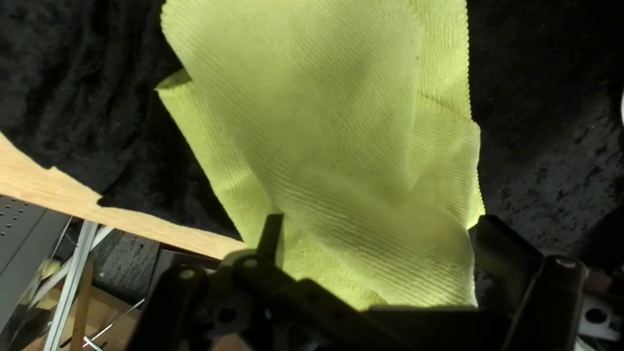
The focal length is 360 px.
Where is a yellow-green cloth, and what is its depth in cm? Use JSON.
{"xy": [317, 101], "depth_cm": 14.9}
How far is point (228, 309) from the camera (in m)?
0.112
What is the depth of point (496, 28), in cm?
17.6
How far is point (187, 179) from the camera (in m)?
0.189
